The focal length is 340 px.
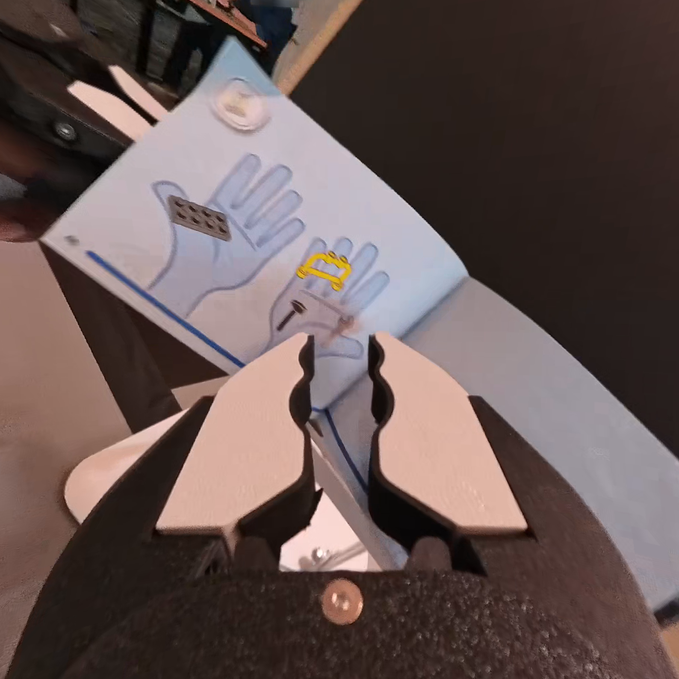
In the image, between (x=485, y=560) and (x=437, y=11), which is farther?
(x=437, y=11)

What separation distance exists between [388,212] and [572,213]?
8.0cm

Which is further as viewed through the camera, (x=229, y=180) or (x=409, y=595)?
(x=229, y=180)

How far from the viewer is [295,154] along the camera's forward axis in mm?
160

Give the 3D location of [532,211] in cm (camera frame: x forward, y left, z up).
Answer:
(15.7, -8.7, 5.7)

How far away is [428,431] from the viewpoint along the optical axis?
0.082 meters

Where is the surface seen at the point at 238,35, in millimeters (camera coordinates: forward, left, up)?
(2861, 784, 2369)

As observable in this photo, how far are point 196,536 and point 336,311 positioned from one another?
0.393ft

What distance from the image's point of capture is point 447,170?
174 mm

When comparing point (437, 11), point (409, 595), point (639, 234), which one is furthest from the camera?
point (437, 11)

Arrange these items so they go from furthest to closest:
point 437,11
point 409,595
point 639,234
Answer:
point 437,11, point 639,234, point 409,595

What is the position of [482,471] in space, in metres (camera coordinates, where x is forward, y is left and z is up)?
(0.071, -0.031, -0.028)

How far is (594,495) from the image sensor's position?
0.431ft

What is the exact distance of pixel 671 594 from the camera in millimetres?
115

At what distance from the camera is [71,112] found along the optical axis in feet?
0.395

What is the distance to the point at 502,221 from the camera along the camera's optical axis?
0.161 meters

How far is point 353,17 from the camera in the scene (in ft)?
0.680

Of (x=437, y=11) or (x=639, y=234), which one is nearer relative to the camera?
(x=639, y=234)

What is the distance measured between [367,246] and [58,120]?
0.399 ft

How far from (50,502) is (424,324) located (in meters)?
0.279

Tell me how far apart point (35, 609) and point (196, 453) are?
3.3 centimetres

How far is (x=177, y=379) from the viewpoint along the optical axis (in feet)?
1.174
